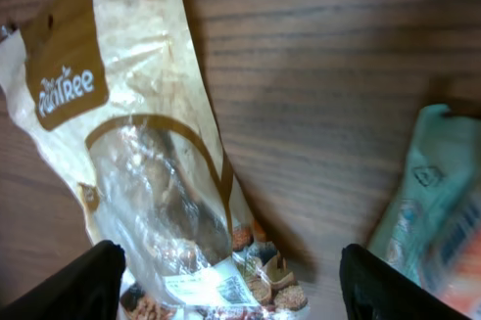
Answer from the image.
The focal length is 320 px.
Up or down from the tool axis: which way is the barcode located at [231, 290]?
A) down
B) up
A)
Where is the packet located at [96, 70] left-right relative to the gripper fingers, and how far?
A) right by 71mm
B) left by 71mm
B)
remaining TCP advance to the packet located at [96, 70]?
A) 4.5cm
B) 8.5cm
B)
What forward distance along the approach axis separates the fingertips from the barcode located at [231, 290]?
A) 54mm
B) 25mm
A)
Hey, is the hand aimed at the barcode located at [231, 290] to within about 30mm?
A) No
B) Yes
A)
